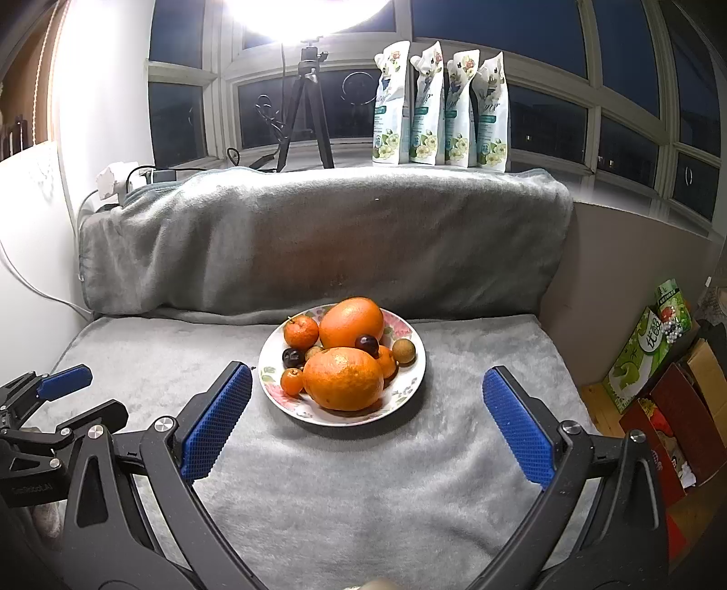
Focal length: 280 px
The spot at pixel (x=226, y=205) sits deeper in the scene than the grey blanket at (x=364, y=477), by 105 millimeters.
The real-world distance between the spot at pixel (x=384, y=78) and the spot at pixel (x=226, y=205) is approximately 340 millimeters.
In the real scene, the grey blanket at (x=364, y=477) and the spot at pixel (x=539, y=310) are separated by 343 millimeters, point to point.
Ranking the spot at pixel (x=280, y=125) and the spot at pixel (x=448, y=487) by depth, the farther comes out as the spot at pixel (x=280, y=125).
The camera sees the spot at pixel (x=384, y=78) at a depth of 385 millimeters.
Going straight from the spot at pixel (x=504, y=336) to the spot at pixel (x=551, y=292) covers 122 millimeters.
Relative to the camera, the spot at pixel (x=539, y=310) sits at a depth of 370 millimeters.
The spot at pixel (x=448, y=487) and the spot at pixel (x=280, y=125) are 467 millimeters apart.
